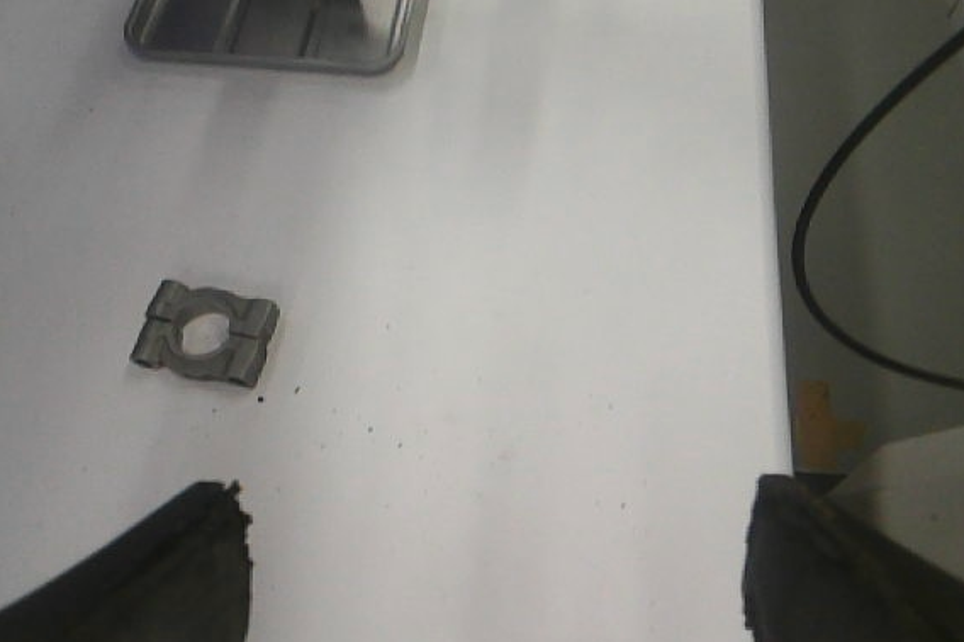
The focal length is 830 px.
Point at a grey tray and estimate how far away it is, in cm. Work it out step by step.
Location: (335, 22)
Opposite edges: (126, 22), (408, 22)
Size in the image = 408 - 126 = 282 px
Real size ≈ 14.5 cm
Distance = focal length * real size / size in the image = 830 * 14.5 / 282 = 42.7 cm
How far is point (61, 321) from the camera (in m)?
0.365
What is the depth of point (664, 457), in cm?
32.7
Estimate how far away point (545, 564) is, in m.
0.310
